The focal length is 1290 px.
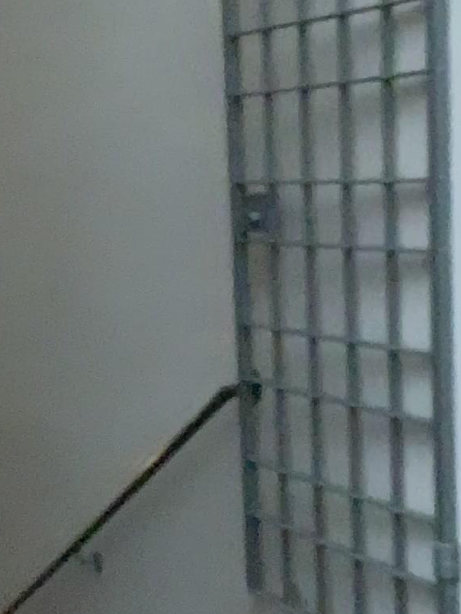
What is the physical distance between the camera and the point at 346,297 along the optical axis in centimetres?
311

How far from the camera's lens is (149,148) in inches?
165

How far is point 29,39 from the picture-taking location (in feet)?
16.2

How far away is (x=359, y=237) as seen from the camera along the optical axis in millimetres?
3040

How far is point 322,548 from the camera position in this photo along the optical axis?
3.32 m

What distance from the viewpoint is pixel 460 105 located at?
2646 mm

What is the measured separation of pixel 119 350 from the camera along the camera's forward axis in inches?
181

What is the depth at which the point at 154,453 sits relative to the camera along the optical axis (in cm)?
437

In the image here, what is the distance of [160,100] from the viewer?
4.08 meters
